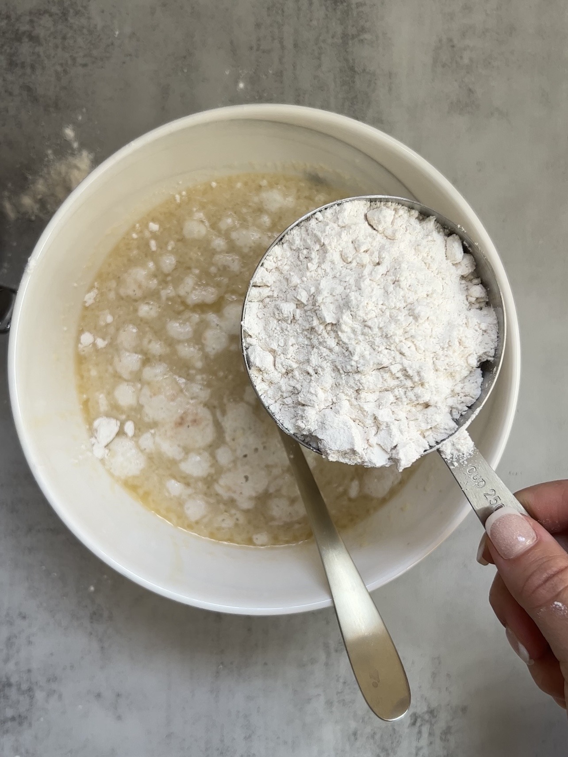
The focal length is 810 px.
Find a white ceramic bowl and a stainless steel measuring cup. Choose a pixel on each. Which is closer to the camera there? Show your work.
White ceramic bowl: pixel (58, 336), depth ≈ 32.8 cm
Stainless steel measuring cup: pixel (473, 462), depth ≈ 27.7 cm
Depths: 27.7 < 32.8
Closer: stainless steel measuring cup
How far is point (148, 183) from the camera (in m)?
0.325
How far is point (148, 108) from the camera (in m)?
0.348
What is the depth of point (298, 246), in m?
0.273
